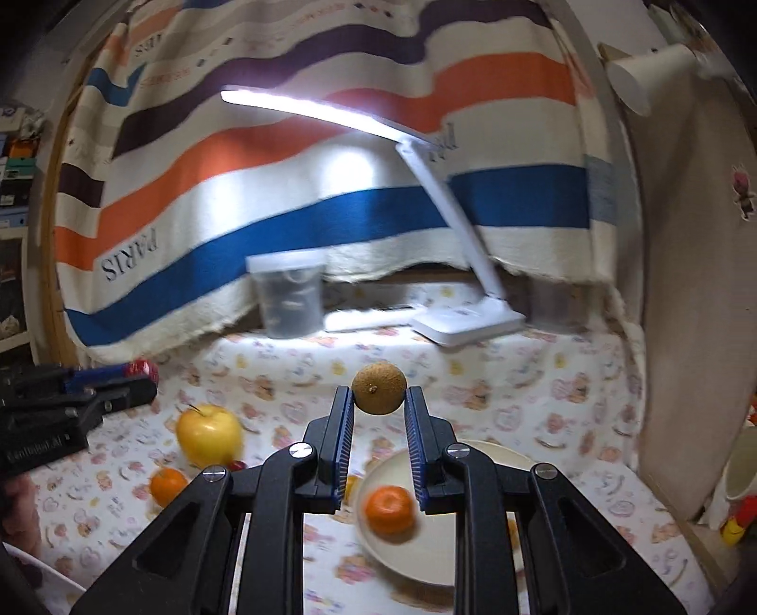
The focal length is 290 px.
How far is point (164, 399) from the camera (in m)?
0.382
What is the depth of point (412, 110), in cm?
32.9
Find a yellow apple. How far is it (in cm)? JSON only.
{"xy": [209, 434], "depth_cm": 27.2}
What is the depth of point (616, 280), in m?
0.310
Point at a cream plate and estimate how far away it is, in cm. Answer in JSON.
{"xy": [426, 554], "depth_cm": 18.4}
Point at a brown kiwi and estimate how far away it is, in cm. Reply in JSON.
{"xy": [379, 388], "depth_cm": 11.9}
